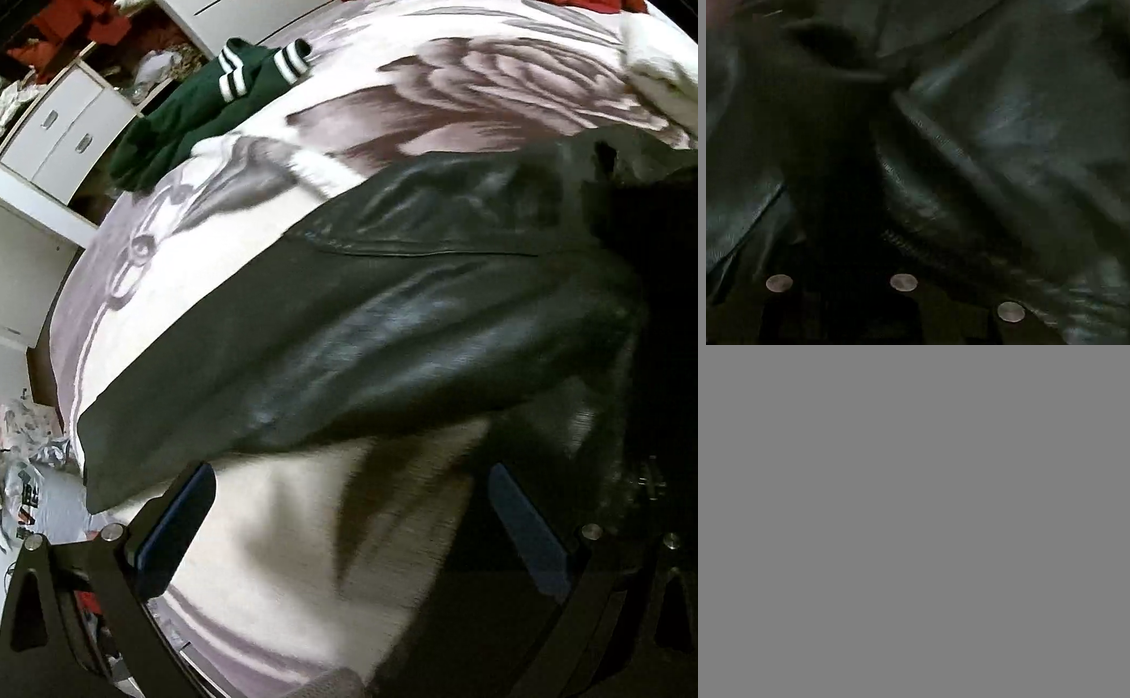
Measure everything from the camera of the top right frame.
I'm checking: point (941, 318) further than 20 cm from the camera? no
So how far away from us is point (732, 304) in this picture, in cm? approximately 7.3 cm
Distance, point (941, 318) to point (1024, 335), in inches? approximately 0.8 in
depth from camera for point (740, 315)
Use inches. approximately 2.8 in
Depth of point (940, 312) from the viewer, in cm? approximately 8.0 cm
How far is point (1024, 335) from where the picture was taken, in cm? approximately 7.4 cm
